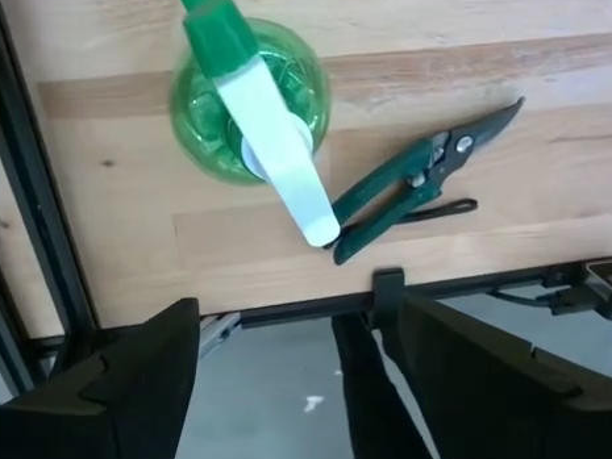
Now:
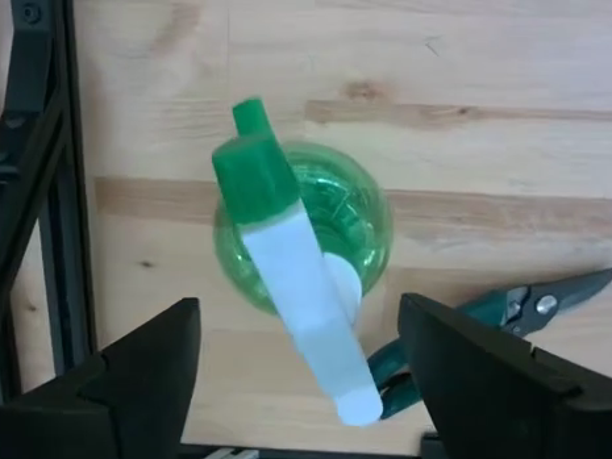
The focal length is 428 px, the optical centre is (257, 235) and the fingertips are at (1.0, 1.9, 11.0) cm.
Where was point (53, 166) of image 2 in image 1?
out of view
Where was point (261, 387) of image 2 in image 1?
[231, 258]
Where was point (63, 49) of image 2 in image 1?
out of view
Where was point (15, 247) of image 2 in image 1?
out of view
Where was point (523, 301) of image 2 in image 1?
[445, 145]
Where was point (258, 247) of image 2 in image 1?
[232, 96]
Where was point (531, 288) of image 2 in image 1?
[451, 132]
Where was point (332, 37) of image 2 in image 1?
out of view
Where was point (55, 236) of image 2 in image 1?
[12, 145]
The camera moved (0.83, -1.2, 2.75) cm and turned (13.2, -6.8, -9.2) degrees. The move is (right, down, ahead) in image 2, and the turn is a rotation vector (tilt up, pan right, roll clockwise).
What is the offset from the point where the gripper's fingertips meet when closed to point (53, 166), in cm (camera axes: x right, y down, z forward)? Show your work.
In image 1: out of view, so can't triangulate
Depth by eye ~ 19.6 cm
Right of the camera = (x - centre x) * depth / focal length = (53 - 257) * 19.6 / 428 = -9.3 cm
Down from the camera = (y - centre y) * depth / focal length = (166 - 235) * 19.6 / 428 = -3.2 cm
Offset = (right, down, depth) - fingertips = (-9.3, -3.2, 19.6) - (1.0, 1.9, 11.0) = (-10.3, -5.1, 8.6) cm
Is that point where the fingertips would close? no
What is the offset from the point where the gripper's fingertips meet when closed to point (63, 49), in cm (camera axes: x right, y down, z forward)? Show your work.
In image 1: out of view, so can't triangulate
Depth by eye ~ 22.1 cm
Right of the camera ~ -10.1 cm
Down from the camera ~ -9.8 cm
Offset = (right, down, depth) - fingertips = (-10.1, -9.8, 22.1) - (1.0, 1.9, 11.0) = (-11.1, -11.7, 11.1) cm
Is that point where the fingertips would close? no
